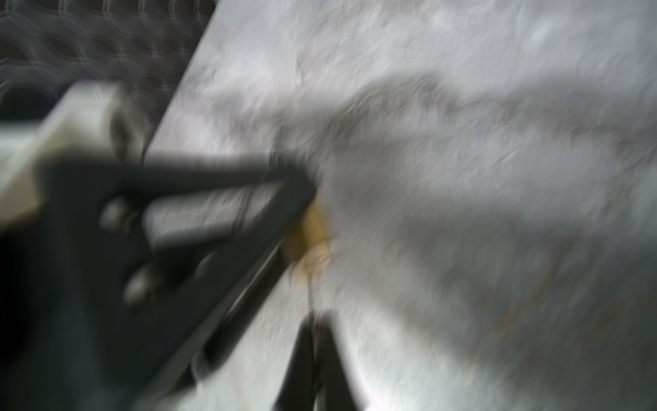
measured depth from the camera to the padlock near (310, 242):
9 cm
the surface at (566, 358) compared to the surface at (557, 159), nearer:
the surface at (566, 358)
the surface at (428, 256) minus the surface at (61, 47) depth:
-19 cm
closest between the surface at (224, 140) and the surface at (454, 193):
the surface at (454, 193)
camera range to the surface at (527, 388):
13 cm
